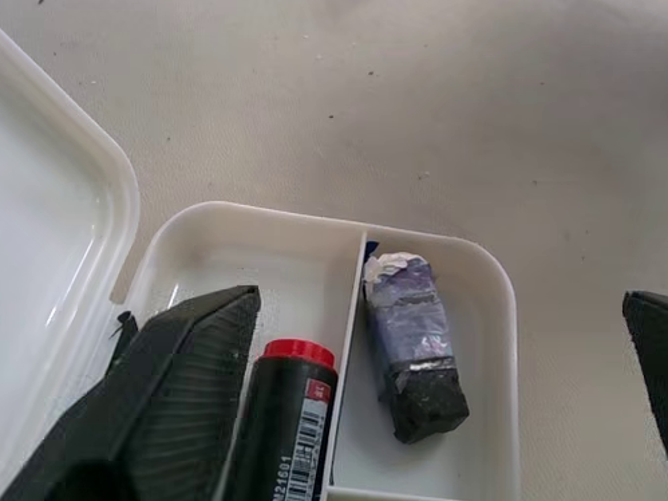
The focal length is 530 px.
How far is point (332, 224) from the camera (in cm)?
14.3
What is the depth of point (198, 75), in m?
0.179
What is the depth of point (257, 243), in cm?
14.4
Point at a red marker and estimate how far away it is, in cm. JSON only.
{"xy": [280, 457], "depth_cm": 10.9}
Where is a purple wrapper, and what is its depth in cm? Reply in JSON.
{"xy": [411, 348], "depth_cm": 12.9}
